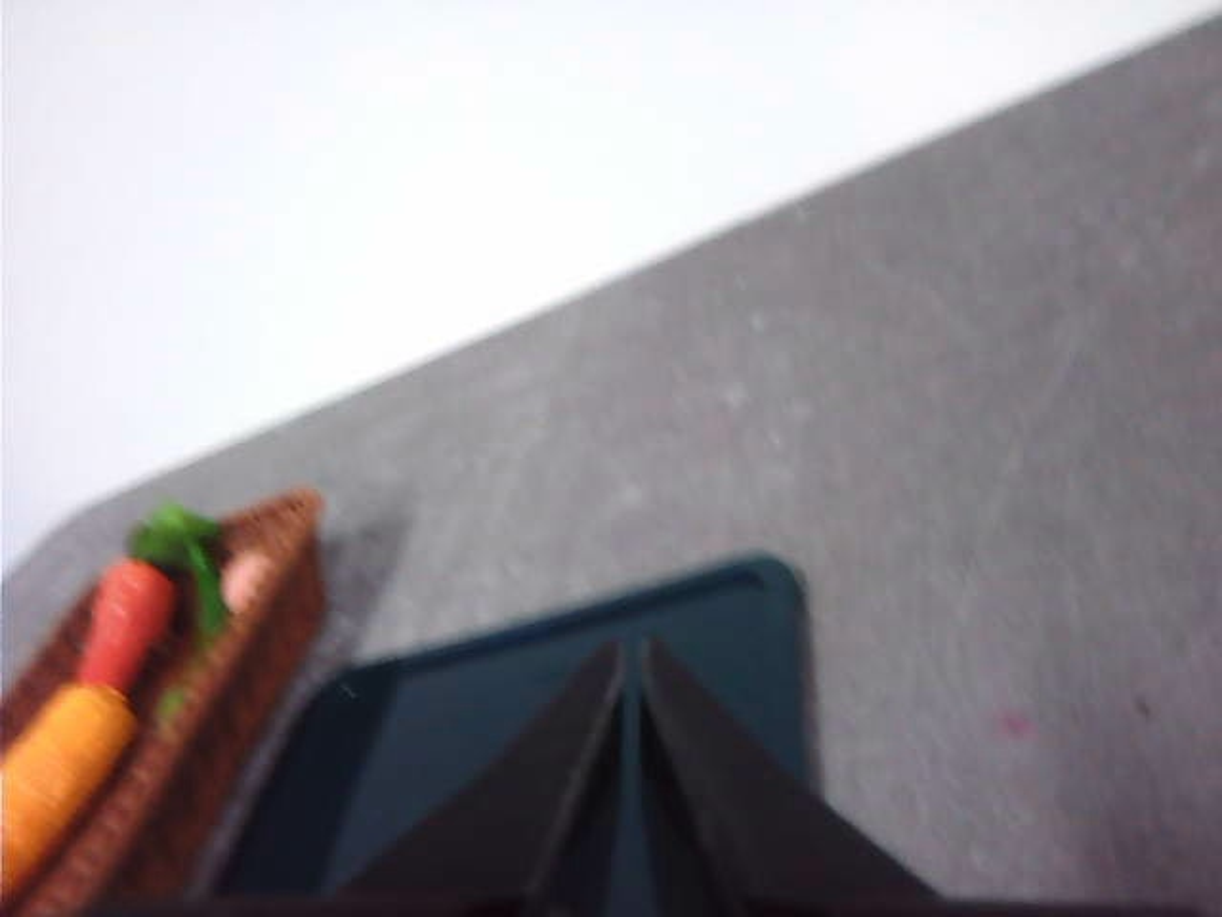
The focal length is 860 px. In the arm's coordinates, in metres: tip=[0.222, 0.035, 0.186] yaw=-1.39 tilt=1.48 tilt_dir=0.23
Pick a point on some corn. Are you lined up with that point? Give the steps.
Corn: pixel (50, 782)
Spot straight below the gripper: below the picture
Error right in the picture ≈ -0.376 m
Error up in the picture ≈ 0.213 m
Picture right, in the arm's axes = (cos(yaw), sin(yaw)) = (cos(-1.39), sin(-1.39)) = (0.180, -0.984)
Picture up, in the arm's axes = (-sin(yaw), cos(yaw)) = (0.984, 0.180)
Move = error right × picture right + error up × picture up = -0.376 × (0.180, -0.984) + 0.213 × (0.984, 0.180) = (0.142, 0.408) m
Goal = tip + move = (0.222, 0.035) + (0.142, 0.408) = (0.364, 0.443) m
Distance to move = √(0.142² + 0.408²) = 0.432 m
Lined up (within 0.02 m)? 0.432 ≥ 0.02, so no
